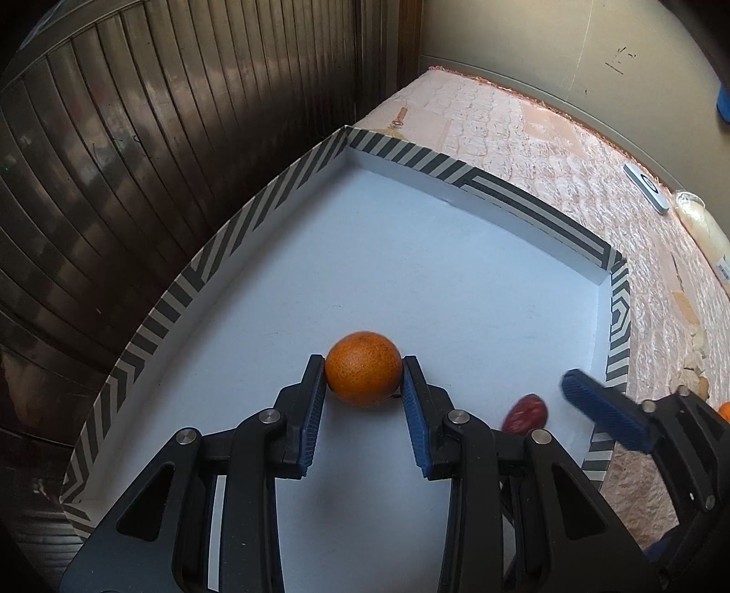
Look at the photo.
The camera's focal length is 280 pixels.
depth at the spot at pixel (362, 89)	0.439 m
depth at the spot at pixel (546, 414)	0.101 m
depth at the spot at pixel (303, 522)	0.097 m
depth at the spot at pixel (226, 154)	0.253 m
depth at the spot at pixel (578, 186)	0.214 m
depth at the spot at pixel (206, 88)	0.180 m
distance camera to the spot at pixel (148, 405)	0.117 m
